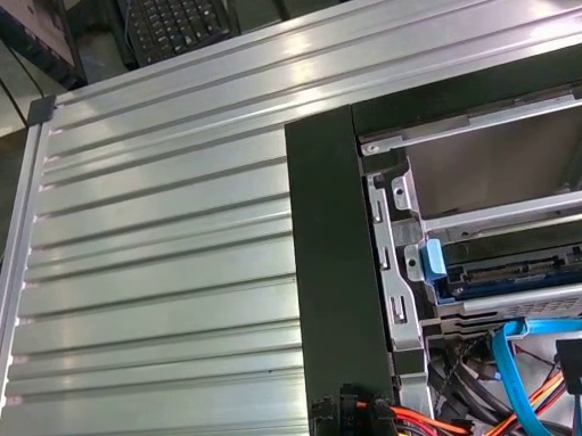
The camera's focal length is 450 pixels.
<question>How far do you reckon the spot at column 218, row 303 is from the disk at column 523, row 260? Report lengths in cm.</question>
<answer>28.1 centimeters</answer>
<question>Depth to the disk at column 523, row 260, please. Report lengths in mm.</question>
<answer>191 millimeters</answer>
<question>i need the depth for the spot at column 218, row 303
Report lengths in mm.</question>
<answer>409 millimeters</answer>
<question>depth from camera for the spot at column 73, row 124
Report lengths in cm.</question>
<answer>56.6 centimeters</answer>
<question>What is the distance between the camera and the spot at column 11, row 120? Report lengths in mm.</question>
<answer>764 millimeters</answer>
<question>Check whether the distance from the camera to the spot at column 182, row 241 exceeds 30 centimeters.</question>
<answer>Yes</answer>
